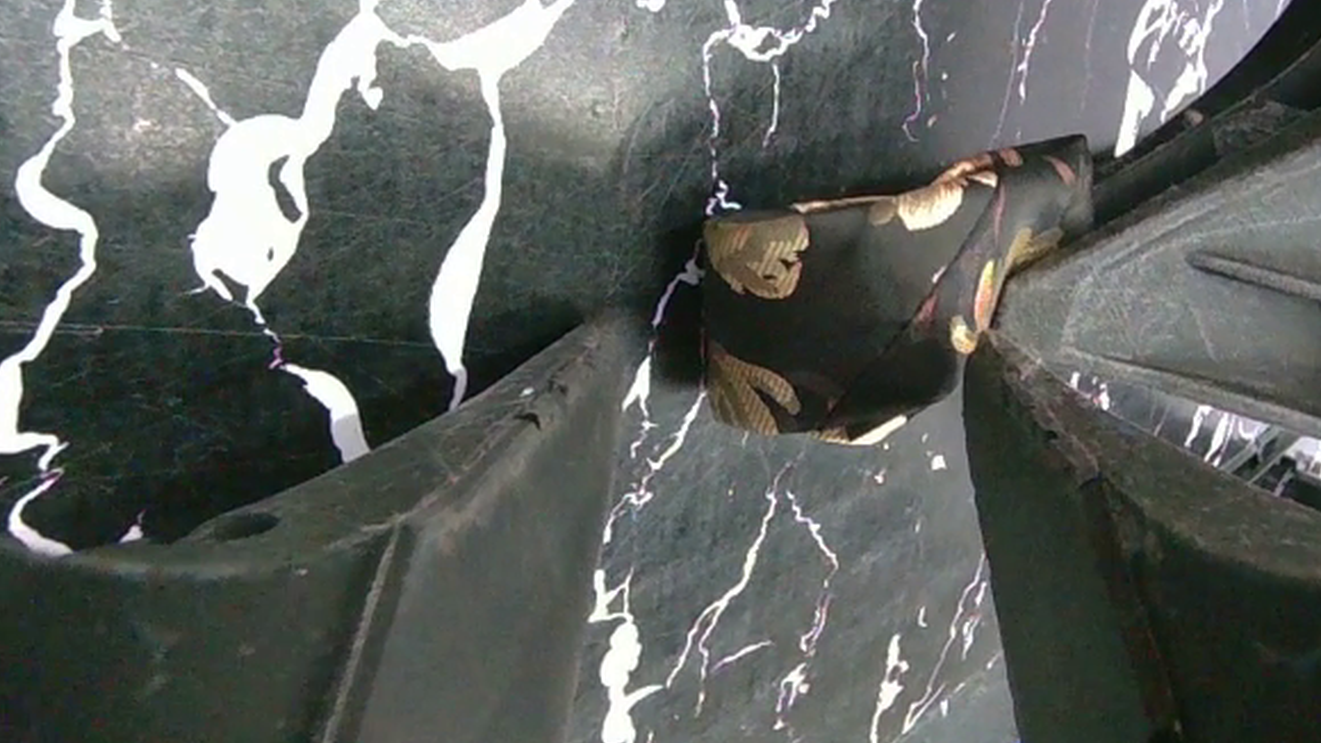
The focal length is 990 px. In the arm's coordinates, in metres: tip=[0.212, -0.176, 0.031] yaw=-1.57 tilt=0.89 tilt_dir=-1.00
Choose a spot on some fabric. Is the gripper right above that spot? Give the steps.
Fabric: pixel (857, 279)
Spot straight below the gripper: (786, 347)
Gap right in the picture ~ 0.007 m
Gap up in the picture ~ 0.012 m
Picture right, in the arm's axes = (cos(yaw), sin(yaw)) = (cos(-1.57), sin(-1.57)) = (0.001, -1.000)
Picture up, in the arm's axes = (-sin(yaw), cos(yaw)) = (1.000, 0.001)
Move = gap right * picture right + gap up * picture up = 0.007 * (0.001, -1.000) + 0.012 * (1.000, 0.001) = (0.012, -0.007) m
Goal = tip + move = (0.212, -0.176) + (0.012, -0.007) = (0.224, -0.183) m
Distance to move = sqrt(0.012**2 + (-0.007)**2) = 0.014 m
Lined up (within 0.02 m)? 0.014 < 0.02, so yes
